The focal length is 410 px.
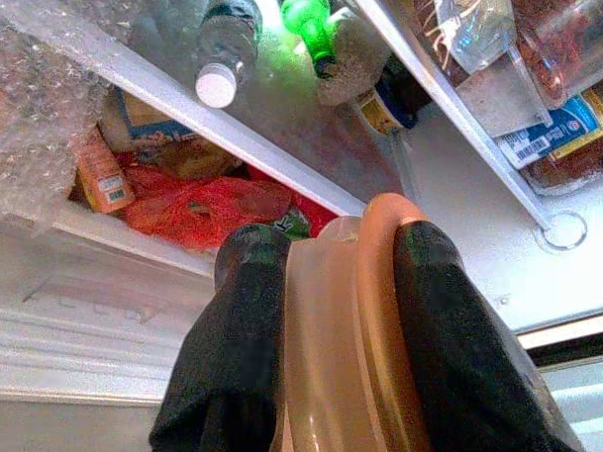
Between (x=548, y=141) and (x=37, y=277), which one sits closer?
(x=548, y=141)

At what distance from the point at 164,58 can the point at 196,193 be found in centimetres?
20.0

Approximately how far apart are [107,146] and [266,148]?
0.20 m

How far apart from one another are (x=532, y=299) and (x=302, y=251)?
479mm

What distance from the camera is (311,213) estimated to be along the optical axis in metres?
0.55

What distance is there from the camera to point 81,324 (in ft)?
2.21

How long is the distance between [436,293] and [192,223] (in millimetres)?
453

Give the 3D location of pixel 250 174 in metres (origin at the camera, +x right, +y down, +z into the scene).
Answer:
(-0.068, -0.068, 0.532)

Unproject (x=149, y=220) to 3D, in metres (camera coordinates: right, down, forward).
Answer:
(-0.186, -0.007, 0.490)

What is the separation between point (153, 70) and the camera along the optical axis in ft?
1.00

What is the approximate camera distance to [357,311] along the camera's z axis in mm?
73

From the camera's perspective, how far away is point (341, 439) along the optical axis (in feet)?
0.21

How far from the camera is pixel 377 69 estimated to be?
1.846 ft

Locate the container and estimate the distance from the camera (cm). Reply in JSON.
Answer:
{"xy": [339, 349], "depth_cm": 7.2}

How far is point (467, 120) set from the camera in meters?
0.30

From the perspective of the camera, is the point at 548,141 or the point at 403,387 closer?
the point at 403,387

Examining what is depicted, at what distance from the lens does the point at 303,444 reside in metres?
0.07

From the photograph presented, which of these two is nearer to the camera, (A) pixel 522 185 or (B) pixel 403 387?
(B) pixel 403 387
